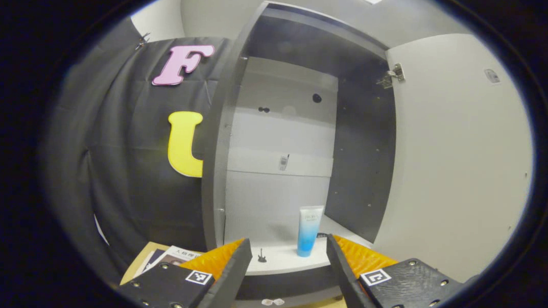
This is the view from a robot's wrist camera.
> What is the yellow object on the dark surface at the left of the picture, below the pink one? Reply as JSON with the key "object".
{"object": "yellow letter"}
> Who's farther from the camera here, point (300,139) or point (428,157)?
Farther: point (300,139)
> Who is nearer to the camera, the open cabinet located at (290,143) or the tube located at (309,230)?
The tube is nearer.
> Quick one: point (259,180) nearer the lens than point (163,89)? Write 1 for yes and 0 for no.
1
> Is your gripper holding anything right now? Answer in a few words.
No, it's empty
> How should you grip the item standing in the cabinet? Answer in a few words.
Gently, without squeezing it hard
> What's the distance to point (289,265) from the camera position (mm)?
It's 263 millimeters away.
